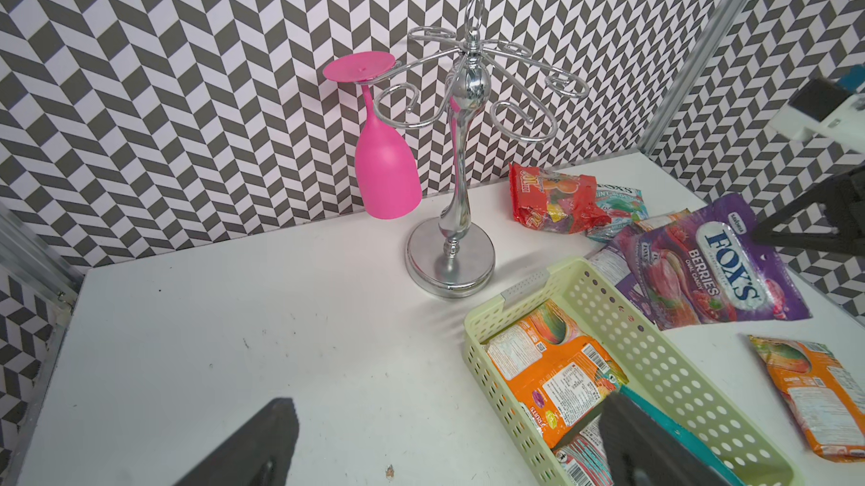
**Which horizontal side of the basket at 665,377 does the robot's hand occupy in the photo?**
left

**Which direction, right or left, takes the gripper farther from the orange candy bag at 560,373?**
left

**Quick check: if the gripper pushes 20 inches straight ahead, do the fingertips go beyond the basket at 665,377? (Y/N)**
Y

